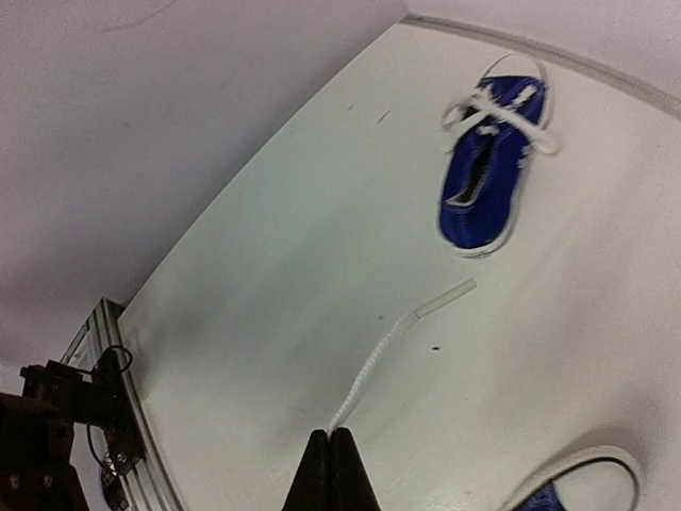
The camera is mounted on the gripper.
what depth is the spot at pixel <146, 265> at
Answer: 0.562 m or so.
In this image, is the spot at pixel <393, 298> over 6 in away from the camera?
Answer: Yes
